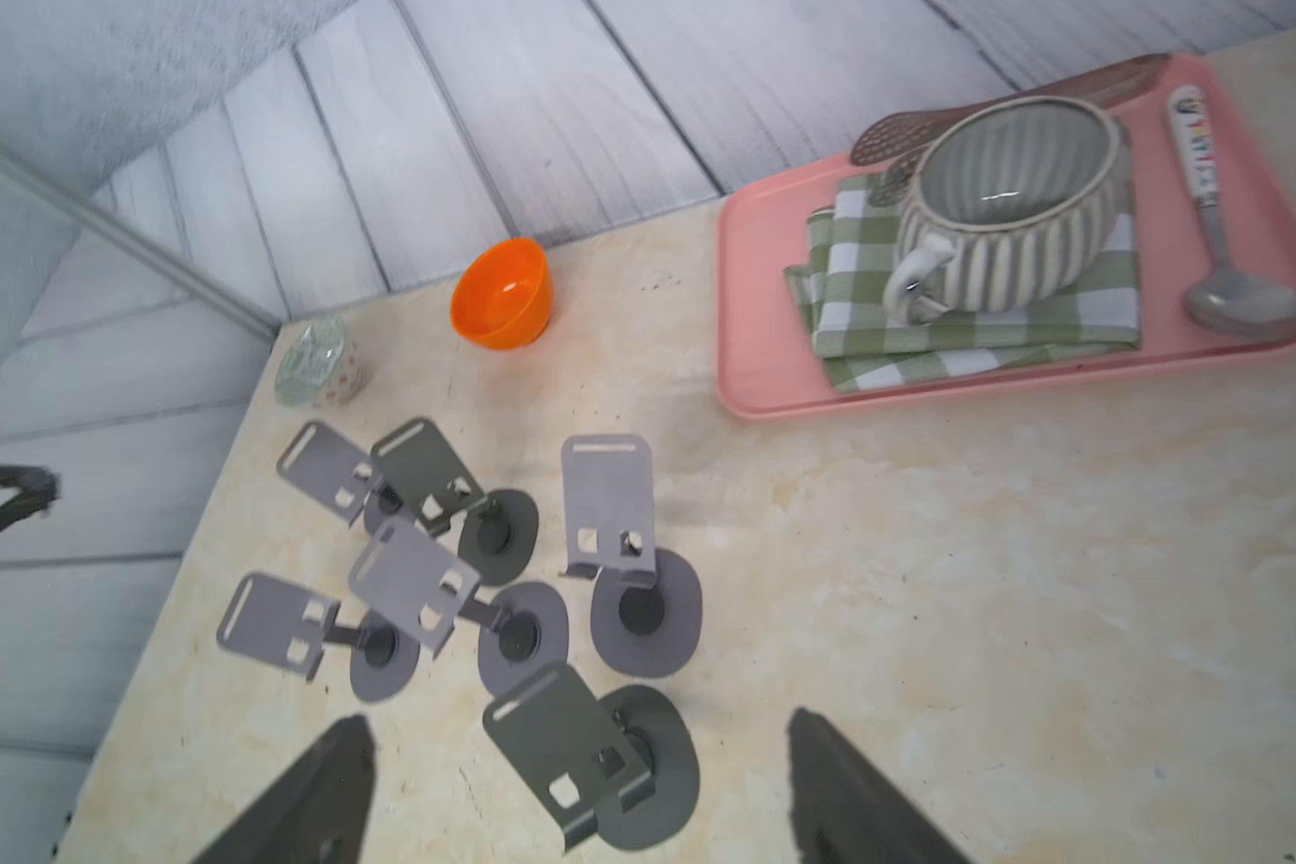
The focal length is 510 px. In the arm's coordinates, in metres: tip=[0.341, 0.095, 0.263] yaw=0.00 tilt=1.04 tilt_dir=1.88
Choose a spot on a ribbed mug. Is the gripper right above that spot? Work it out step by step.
Ribbed mug: at (1011, 210)
Spot straight below the gripper: (793, 737)
Gap right in the image ≈ 0.167 m
Gap up in the image ≈ 0.238 m
Image right, in the arm's axes = (cos(yaw), sin(yaw)) = (cos(0.00), sin(0.00)) = (1.000, 0.000)
Image up, in the arm's axes = (-sin(yaw), cos(yaw)) = (0.000, 1.000)
Move = gap right * image right + gap up * image up = 0.167 * (1.000, 0.000) + 0.238 * (0.000, 1.000) = (0.167, 0.238) m
New position = tip + move = (0.341, 0.095) + (0.167, 0.238) = (0.508, 0.333) m
Length of the move = sqrt(0.167^2 + 0.238^2) = 0.291 m
Lined up (within 0.02 m)? 0.291 >= 0.02, so no
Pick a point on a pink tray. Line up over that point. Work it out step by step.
Pink tray: at (756, 304)
Spot straight below the gripper: (793, 737)
Gap right in the image ≈ 0.025 m (as if seen from straight overhead; perspective puts the point's pixel left of the landing spot)
Gap up in the image ≈ 0.287 m
Image right, in the arm's axes = (cos(yaw), sin(yaw)) = (cos(0.00), sin(0.00)) = (1.000, 0.000)
Image up, in the arm's axes = (-sin(yaw), cos(yaw)) = (0.000, 1.000)
Move = gap right * image right + gap up * image up = 0.025 * (1.000, 0.000) + 0.287 * (0.000, 1.000) = (0.025, 0.287) m
New position = tip + move = (0.341, 0.095) + (0.025, 0.287) = (0.366, 0.382) m
Length of the move = sqrt(0.025^2 + 0.287^2) = 0.288 m
Lined up already (within 0.02 m)? 0.288 >= 0.02, so no
